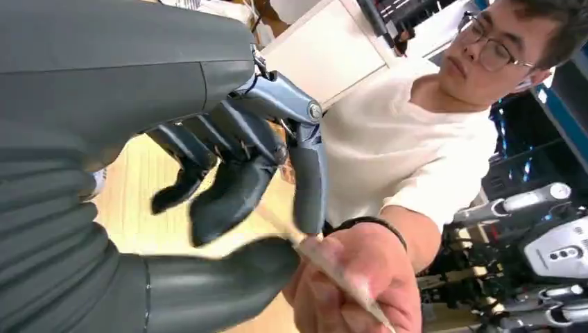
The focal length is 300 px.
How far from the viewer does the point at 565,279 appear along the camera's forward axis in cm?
124.2

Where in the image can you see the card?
[308, 246]

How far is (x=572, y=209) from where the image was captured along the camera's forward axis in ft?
4.21
